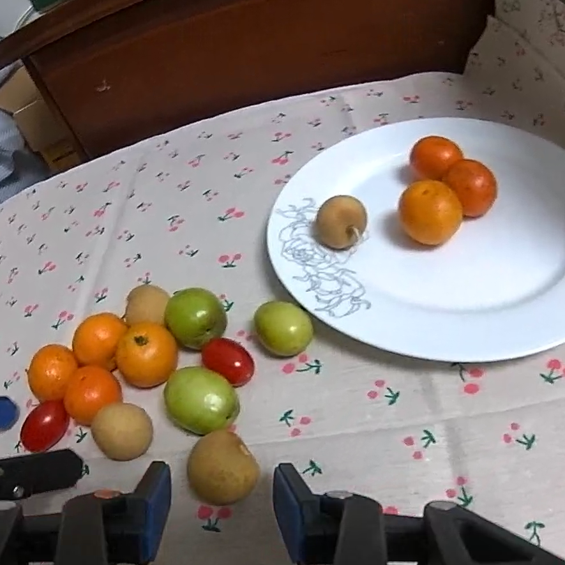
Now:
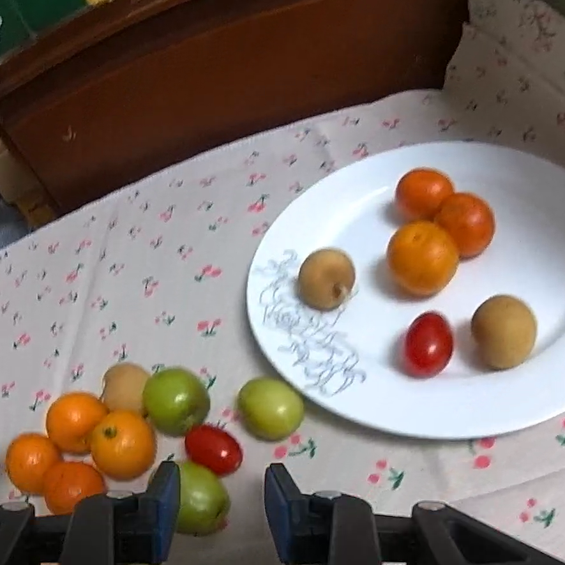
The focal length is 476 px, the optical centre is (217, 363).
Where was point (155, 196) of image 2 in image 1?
[184, 146]
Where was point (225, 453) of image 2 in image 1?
[238, 364]
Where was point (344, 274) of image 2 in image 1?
[357, 218]
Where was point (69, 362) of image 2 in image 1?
[94, 286]
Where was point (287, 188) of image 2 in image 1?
[310, 147]
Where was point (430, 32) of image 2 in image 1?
[455, 19]
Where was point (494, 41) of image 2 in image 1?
[515, 33]
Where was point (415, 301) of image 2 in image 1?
[420, 249]
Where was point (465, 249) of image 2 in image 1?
[468, 208]
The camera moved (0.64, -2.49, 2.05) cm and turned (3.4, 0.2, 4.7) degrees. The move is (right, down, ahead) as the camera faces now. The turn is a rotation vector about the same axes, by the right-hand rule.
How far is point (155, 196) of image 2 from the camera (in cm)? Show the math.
Match in image 1: (184, 146)
Lens distortion: too large to triangulate
Estimated depth ≈ 37.7 cm
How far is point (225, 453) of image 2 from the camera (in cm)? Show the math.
Match in image 1: (238, 364)
Lens distortion: small
Corrected for the turn = (238, 364) rotated by (-3.4, -0.2, -4.7) degrees = (238, 391)
Disparity in y = 391 − 453 = -62 px
Pixels from centre = 391 − 363 = 28 px
Depth = (focal length × move down − pixels from centre × move ahead) ÷ disparity = (476 × (-2.49) − 28 × 2.05) ÷ (-62) = (-1185.24 − 57.4) ÷ (-62) = -1242.64 ÷ (-62) = 20.0 cm
